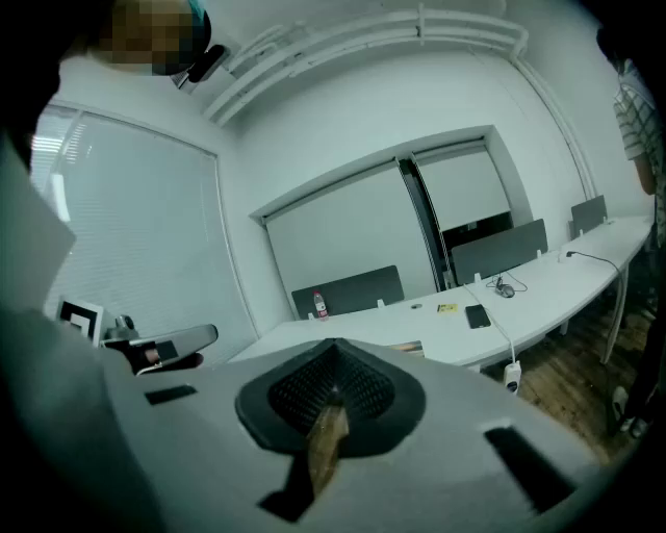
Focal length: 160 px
camera range to the phone: 49 cm.
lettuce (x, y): Lettuce not found.
camera depth of the spot at (335, 142): 103 cm.
